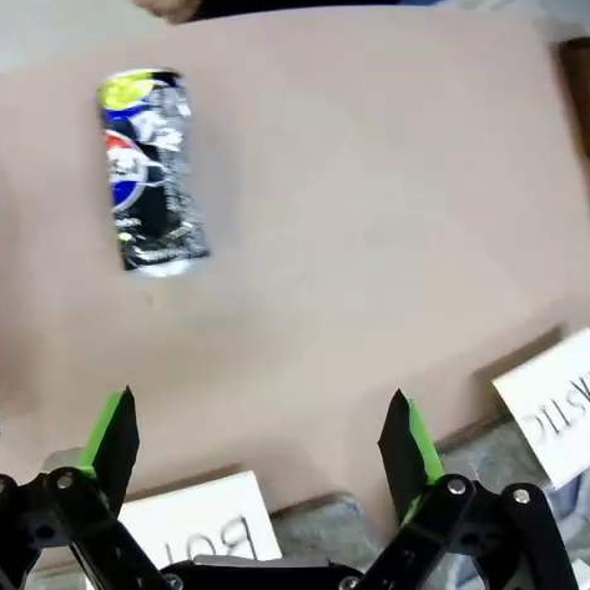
(1) More than 3 cm wide: is that true of the dark can? Reply YES or NO.
Solution: YES.
(2) How far is the dark can from where the picture was taken (cm)?
Solution: 23.6 cm.
